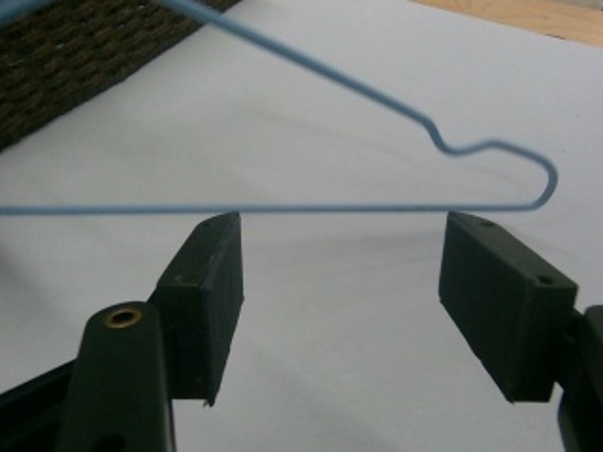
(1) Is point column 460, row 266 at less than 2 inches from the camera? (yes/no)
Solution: No.
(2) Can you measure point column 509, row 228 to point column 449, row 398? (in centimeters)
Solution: The distance is about 10.6 centimeters.
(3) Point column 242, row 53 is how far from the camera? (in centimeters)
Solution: It's roughly 37.3 centimeters from the lens.
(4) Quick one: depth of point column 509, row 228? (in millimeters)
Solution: Point column 509, row 228 sits about 236 millimeters away.
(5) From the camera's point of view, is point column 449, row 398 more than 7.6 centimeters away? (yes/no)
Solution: Yes.
